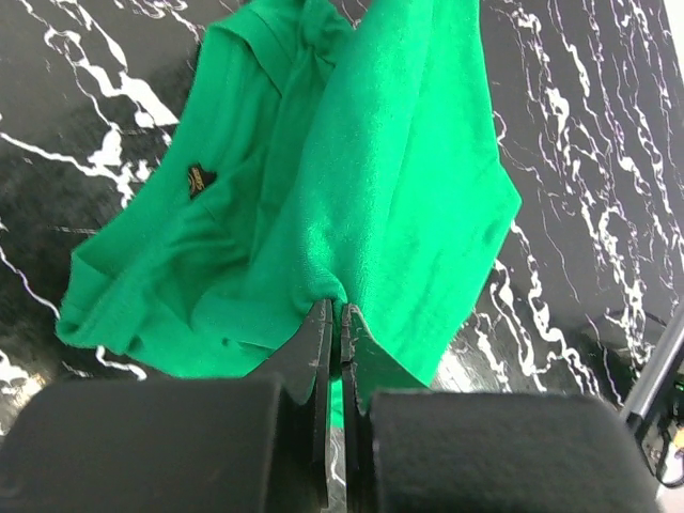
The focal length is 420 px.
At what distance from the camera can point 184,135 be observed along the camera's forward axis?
0.213 m

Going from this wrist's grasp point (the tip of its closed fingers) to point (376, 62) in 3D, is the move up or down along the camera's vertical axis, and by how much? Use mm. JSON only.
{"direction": "up", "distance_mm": 105}

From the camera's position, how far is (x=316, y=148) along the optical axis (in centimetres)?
17.2

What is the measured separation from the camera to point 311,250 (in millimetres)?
155

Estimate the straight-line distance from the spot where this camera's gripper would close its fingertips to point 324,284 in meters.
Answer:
0.012

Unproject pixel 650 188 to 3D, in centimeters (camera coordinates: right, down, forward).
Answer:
(37.1, -8.7, 49.8)

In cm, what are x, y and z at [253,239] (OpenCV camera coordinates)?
(-4.9, -1.1, 22.6)

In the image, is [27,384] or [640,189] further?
[640,189]

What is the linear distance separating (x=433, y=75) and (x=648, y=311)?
0.439 metres

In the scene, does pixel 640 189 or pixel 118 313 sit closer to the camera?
pixel 118 313

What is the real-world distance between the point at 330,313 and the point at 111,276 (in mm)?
121

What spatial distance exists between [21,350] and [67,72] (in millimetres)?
129

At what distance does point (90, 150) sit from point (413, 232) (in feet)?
0.617

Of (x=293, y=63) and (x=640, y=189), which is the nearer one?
(x=293, y=63)

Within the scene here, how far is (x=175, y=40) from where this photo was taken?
0.214 meters

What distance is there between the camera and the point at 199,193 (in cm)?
21.3

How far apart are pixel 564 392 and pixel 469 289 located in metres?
0.200

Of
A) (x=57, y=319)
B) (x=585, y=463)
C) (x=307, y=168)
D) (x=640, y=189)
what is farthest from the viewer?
(x=640, y=189)

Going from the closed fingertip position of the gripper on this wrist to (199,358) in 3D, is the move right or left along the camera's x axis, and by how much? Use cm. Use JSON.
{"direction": "left", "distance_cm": 7.2}

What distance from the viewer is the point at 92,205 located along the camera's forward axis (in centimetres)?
19.8

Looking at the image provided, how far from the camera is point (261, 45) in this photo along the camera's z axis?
0.749 ft

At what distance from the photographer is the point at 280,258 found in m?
0.171

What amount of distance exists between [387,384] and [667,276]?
0.616 metres

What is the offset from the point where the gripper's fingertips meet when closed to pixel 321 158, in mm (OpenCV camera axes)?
(-7, -61, 20)

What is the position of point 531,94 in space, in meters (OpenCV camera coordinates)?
(0.168, -0.148, 0.370)

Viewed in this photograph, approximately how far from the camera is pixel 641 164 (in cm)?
48.4

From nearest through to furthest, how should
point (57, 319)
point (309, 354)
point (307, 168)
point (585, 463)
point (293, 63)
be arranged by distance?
point (585, 463)
point (309, 354)
point (307, 168)
point (57, 319)
point (293, 63)
